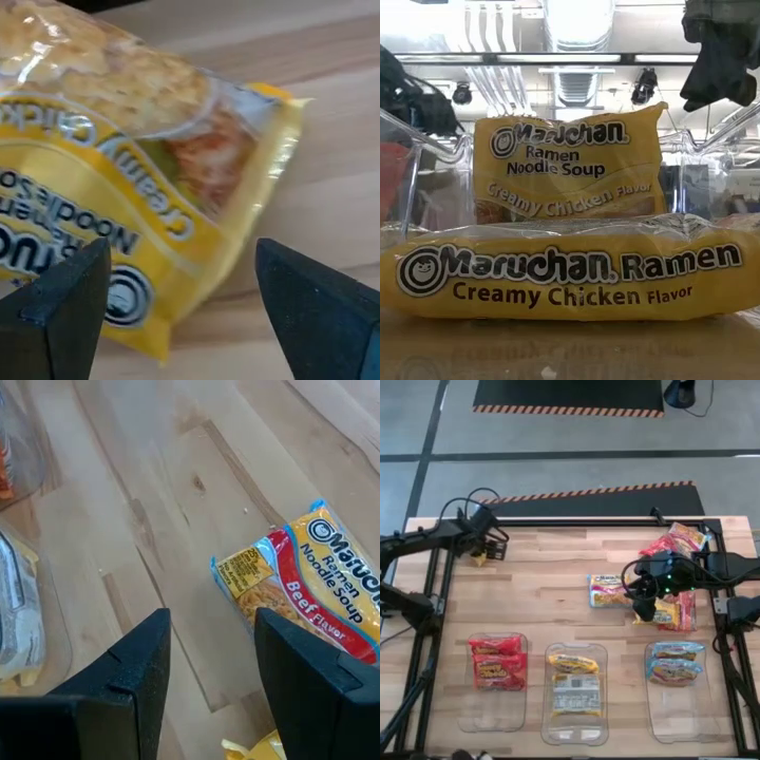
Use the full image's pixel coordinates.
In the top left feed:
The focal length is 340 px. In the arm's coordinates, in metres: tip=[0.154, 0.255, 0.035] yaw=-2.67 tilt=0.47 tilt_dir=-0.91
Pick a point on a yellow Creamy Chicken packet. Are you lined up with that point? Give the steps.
Yellow Creamy Chicken packet: at (77, 158)
Where the gripper would land: (184, 250)
Gap right in the image ≈ -0.036 m
Gap up in the image ≈ 0.031 m
Image right, in the arm's axes = (cos(yaw), sin(yaw)) = (cos(-2.67), sin(-2.67)) = (-0.891, -0.454)
Image up, in the arm's axes = (-sin(yaw), cos(yaw)) = (0.454, -0.891)
Move = gap right × image right + gap up × image up = -0.036 × (-0.891, -0.454) + 0.031 × (0.454, -0.891) = (0.046, -0.011) m
New position = tip + move = (0.154, 0.255) + (0.046, -0.011) = (0.200, 0.244) m
Distance to move = √(0.046² + (-0.011)²) = 0.047 m
Lined up (within 0.02 m)? 0.047 ≥ 0.02, so no
